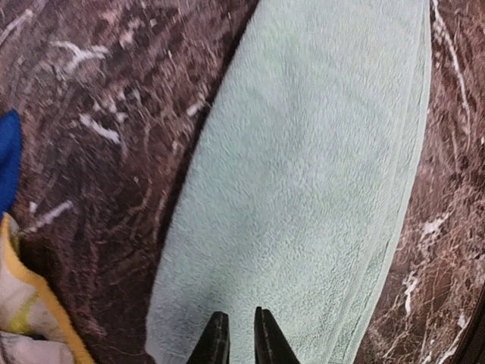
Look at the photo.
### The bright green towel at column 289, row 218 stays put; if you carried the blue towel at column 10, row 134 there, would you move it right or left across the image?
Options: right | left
right

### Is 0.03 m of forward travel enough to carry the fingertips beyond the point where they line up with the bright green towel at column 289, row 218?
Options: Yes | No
No

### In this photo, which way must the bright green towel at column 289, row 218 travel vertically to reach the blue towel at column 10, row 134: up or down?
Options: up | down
up

